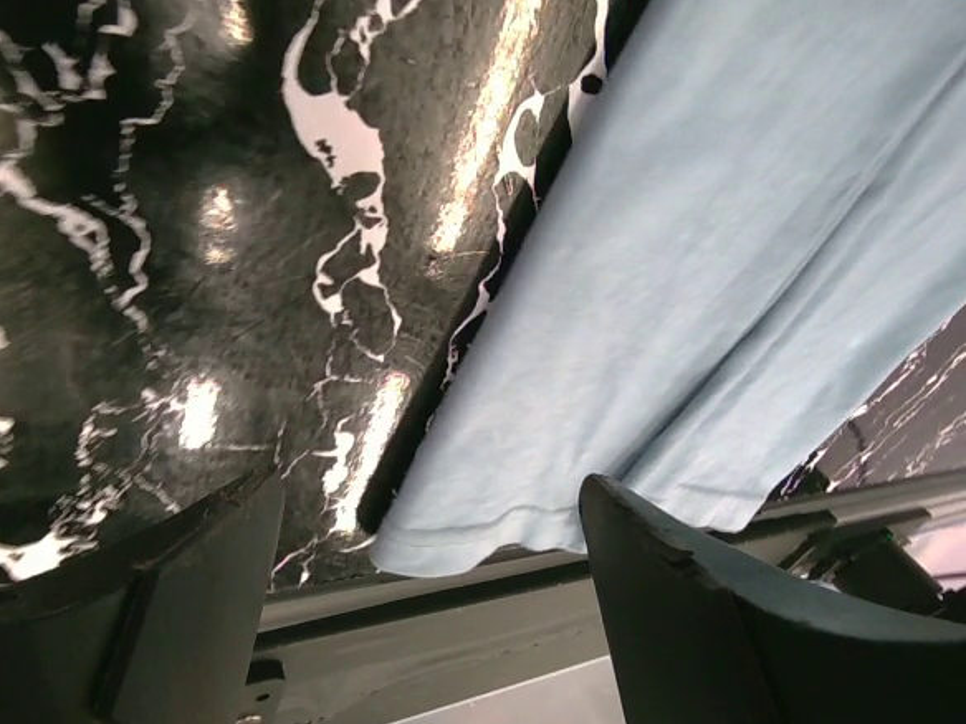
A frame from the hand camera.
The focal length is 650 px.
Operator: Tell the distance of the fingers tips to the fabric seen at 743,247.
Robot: about 0.140 m
